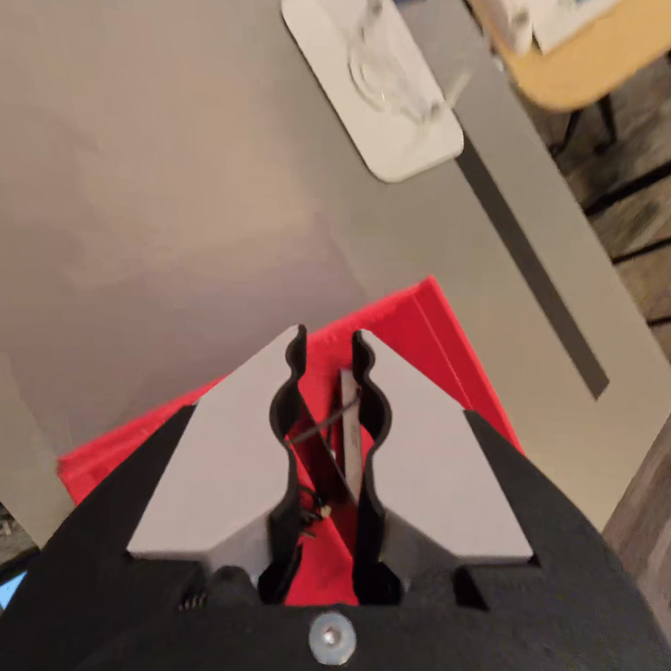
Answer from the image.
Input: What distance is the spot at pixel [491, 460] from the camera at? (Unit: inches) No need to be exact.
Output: 3 inches.
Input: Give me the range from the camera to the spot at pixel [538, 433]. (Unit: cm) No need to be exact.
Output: 47 centimetres.
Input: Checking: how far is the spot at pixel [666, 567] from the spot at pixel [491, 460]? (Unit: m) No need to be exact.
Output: 2.20 metres.
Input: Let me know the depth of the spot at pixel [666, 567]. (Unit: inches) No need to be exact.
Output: 61 inches.
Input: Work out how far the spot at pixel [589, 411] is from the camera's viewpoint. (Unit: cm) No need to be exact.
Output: 52 centimetres.
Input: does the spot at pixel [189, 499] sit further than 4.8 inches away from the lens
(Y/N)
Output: N.
